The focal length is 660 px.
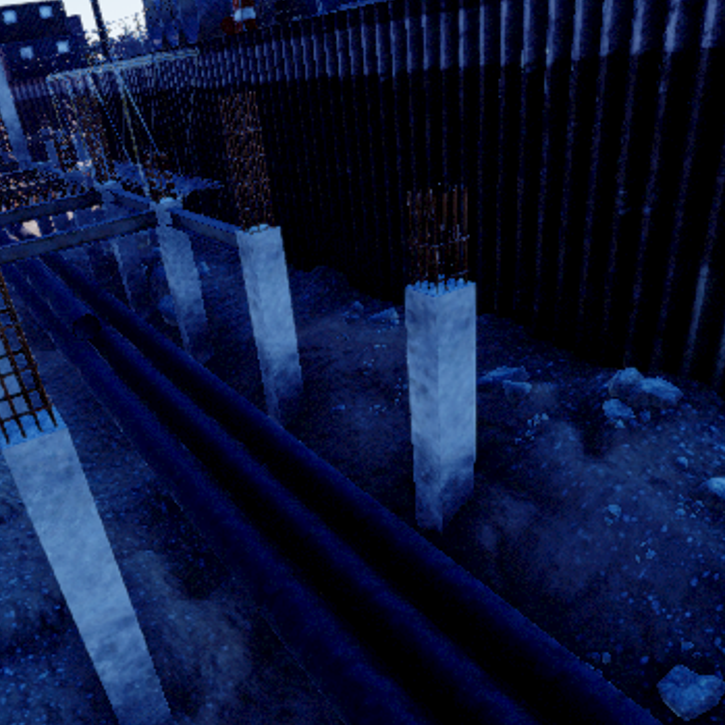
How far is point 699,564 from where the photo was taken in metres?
8.12

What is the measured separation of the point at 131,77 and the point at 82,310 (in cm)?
1543

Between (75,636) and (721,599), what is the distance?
27.9 ft

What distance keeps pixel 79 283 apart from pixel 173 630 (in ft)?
50.0

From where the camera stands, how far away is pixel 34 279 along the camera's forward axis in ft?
65.4

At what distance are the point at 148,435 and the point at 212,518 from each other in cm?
304

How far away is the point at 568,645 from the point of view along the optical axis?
8155mm

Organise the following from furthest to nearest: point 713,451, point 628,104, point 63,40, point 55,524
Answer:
point 63,40 > point 628,104 > point 713,451 > point 55,524

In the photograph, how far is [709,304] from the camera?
10410mm

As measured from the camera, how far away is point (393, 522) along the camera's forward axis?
8715 mm

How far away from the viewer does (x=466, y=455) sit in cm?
932

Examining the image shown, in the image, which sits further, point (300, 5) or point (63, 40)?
point (63, 40)

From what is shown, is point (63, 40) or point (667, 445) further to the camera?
point (63, 40)

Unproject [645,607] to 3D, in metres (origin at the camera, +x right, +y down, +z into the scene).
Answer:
(3.38, 3.01, 8.11)

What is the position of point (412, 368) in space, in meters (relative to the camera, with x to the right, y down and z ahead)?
(0.61, 0.14, 8.96)

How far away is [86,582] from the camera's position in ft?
21.3

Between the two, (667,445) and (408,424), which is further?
(408,424)

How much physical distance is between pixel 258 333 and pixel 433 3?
22.1ft

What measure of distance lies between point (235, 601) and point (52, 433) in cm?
533

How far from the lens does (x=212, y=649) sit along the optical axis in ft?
29.7

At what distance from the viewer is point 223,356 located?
57.0ft

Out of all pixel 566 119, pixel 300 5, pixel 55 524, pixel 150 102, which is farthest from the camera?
pixel 150 102

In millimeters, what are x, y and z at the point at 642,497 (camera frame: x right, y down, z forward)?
(3560, 1798, 8828)
